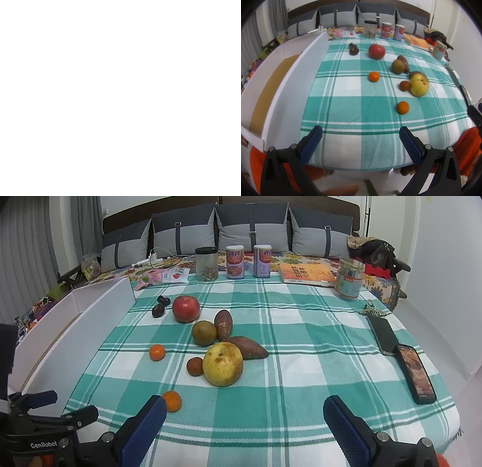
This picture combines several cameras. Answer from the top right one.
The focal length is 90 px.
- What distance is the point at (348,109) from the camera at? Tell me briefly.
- That's 21.9 centimetres.
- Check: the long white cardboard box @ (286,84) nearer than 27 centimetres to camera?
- yes
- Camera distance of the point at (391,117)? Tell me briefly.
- 20.6 centimetres.
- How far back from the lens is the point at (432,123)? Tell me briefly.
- The camera is 19.4 centimetres from the point at (432,123).
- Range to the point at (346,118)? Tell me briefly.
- Approximately 20.5 centimetres.
